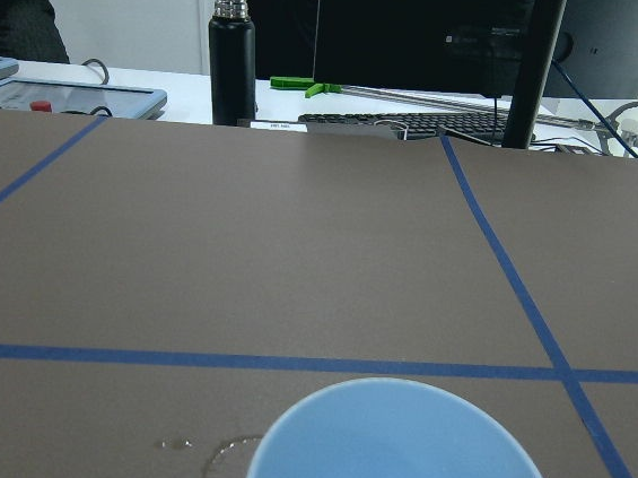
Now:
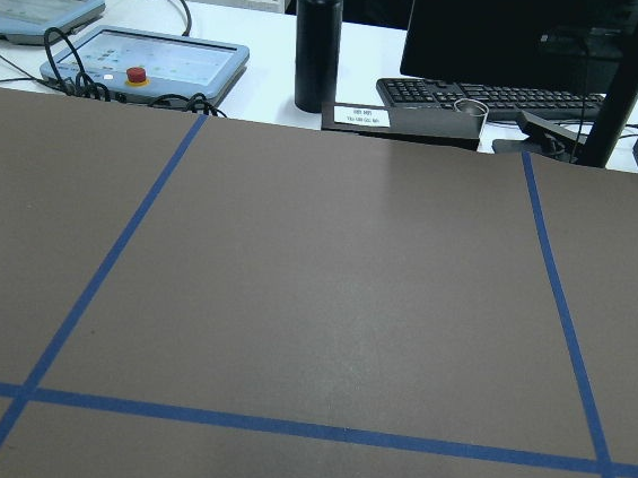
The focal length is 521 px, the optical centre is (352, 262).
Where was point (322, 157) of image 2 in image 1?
[232, 144]
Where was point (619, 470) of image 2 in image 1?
[581, 376]
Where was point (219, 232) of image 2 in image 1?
[108, 198]
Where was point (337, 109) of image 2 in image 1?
[253, 123]
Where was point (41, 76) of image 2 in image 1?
out of view
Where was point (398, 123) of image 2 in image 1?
[315, 130]
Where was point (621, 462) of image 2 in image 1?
[583, 369]
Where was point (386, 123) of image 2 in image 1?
[303, 130]
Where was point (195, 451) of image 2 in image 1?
[42, 388]
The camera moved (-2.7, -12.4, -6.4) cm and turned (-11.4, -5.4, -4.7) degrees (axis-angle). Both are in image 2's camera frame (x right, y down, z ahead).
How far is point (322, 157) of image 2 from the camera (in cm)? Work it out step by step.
In image 1: (232, 144)
Lens distortion: small
Without the rotation = (232, 144) rotated by (11.4, 5.4, 4.7) degrees = (291, 23)
Disparity in y = 23 - 157 = -134 px
Pixels from centre = 23 - 262 = -239 px
Depth = (focal length * move down - pixels from centre * move ahead) / disparity = (521 * (-12.4) - (-239) * (-6.4)) / (-134) = (-6460.4 - 1529.6) / (-134) = -7990 / (-134) = 59.6 cm
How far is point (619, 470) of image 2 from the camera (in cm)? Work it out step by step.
In image 1: (581, 376)
Lens distortion: small
Without the rotation = (581, 376) rotated by (11.4, 5.4, 4.7) degrees = (629, 294)
Disparity in y = 294 - 470 = -176 px
Pixels from centre = 294 - 262 = 32 px
Depth = (focal length * move down - pixels from centre * move ahead) / disparity = (521 * (-12.4) - 32 * (-6.4)) / (-176) = (-6460.4 - (-204.8)) / (-176) = -6255.6 / (-176) = 35.5 cm
